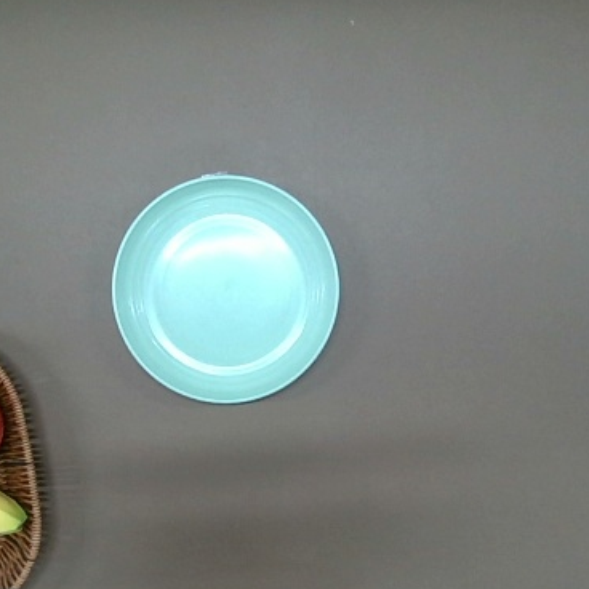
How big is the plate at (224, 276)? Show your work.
Actual size ≈ 19.8 cm
Edges: (225, 175), (225, 402)
Size in pixels = 402 − 175 = 227 px
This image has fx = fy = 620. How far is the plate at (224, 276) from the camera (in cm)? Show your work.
Depth = focal length × actual size ÷ size in pixels = 620 × 19.8 ÷ 227 = 54.1 cm
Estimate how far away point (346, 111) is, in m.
0.55
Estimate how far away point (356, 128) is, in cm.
54.6
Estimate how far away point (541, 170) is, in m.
0.55
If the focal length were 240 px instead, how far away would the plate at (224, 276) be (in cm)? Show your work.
Depth = focal length × actual size ÷ size in pixels = 240 × 19.8 ÷ 227 = 20.9 cm
